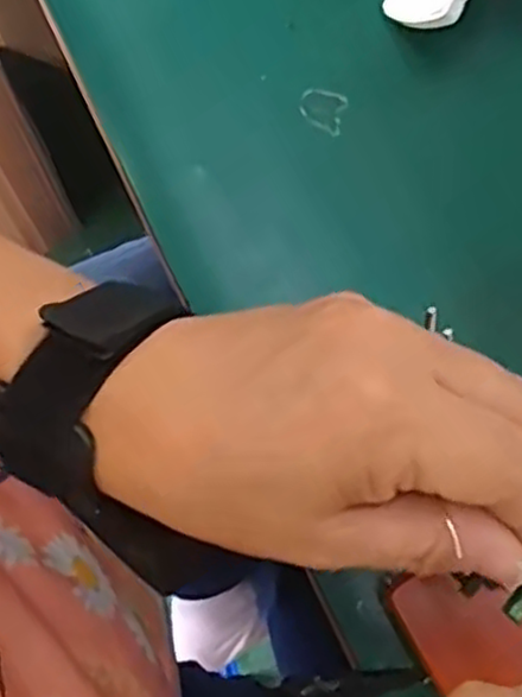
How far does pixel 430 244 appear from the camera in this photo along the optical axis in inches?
12.18

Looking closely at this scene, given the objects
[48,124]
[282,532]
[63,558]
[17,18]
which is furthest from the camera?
[48,124]

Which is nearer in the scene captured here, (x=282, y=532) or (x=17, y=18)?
(x=282, y=532)

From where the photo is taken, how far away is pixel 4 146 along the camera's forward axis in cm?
71.6

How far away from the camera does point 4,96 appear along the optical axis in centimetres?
68.7

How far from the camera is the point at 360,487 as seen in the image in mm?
175

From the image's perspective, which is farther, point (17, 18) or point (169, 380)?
point (17, 18)

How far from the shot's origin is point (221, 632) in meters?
0.74

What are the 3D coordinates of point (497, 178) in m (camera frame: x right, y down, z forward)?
(0.091, -0.065, 0.313)

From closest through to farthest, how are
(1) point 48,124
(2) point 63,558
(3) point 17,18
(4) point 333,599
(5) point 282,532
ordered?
(5) point 282,532 < (4) point 333,599 < (2) point 63,558 < (3) point 17,18 < (1) point 48,124

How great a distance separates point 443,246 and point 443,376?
5.46 inches

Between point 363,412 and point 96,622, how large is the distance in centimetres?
17.1

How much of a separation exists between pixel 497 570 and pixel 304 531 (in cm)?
4.8

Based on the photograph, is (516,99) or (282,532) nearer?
(282,532)

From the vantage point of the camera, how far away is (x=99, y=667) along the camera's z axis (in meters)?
0.28

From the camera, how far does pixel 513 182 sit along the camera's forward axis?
0.31 meters

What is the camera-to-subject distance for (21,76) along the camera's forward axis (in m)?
0.80

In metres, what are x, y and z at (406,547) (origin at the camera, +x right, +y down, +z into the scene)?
(0.034, 0.046, 0.189)

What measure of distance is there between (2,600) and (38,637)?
2.1 cm

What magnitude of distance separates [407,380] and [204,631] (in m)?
0.62

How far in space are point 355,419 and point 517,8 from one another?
22.7 cm

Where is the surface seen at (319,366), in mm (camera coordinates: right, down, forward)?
(13, 4, 177)

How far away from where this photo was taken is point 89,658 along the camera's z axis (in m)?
0.28
